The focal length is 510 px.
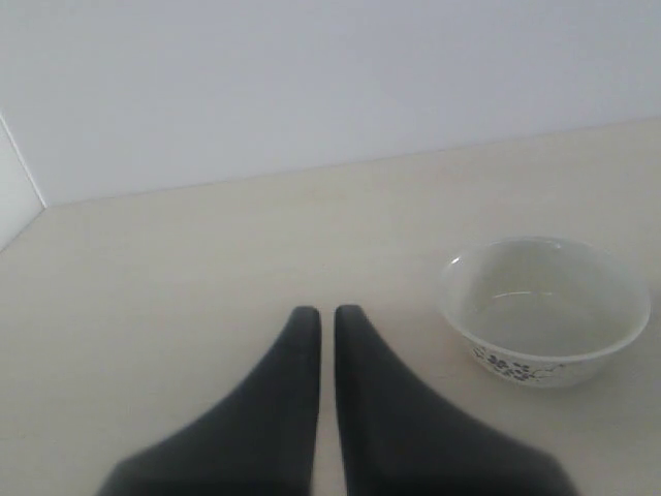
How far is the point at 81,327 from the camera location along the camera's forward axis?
1.549 feet

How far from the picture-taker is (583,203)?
51.6 centimetres

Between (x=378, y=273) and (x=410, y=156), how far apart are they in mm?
267

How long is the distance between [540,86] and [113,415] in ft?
1.942

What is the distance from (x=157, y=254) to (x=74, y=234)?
0.155 metres

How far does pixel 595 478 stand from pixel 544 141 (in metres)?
0.475

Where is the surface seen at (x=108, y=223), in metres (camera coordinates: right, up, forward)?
(-0.282, 0.002, 0.657)

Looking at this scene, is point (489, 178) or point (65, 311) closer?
point (65, 311)

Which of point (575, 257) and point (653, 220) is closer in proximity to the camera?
point (575, 257)

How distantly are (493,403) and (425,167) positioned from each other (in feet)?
1.216

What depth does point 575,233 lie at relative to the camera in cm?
47.3

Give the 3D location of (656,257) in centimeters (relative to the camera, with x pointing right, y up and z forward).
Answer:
(27.1, -2.7, 42.5)

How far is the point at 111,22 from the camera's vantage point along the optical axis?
602 mm

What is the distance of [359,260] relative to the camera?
0.489 m

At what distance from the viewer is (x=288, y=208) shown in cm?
61.1

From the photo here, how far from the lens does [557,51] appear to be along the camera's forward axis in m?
0.620

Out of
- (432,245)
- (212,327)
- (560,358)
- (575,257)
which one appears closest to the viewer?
(560,358)

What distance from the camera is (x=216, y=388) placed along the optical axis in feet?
1.240

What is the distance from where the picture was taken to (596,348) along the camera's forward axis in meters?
0.340

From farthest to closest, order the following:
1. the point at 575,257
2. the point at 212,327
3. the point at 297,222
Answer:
1. the point at 297,222
2. the point at 212,327
3. the point at 575,257

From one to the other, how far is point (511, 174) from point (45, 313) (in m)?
0.519

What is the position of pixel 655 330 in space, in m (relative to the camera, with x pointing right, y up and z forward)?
(0.229, -0.074, 0.360)

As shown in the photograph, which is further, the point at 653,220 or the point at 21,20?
the point at 21,20
